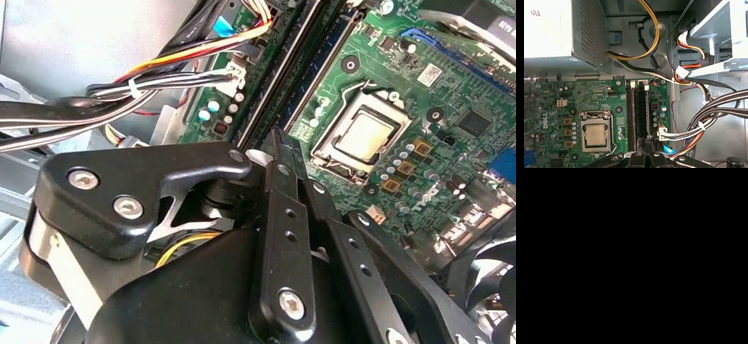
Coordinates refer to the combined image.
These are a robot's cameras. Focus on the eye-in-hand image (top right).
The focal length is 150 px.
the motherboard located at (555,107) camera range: 23.3 centimetres.
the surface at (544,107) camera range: 23.8 centimetres.
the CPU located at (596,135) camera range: 23.1 centimetres.
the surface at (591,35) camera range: 14.4 centimetres.
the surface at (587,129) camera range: 23.1 centimetres.
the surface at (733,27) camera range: 9.4 centimetres.
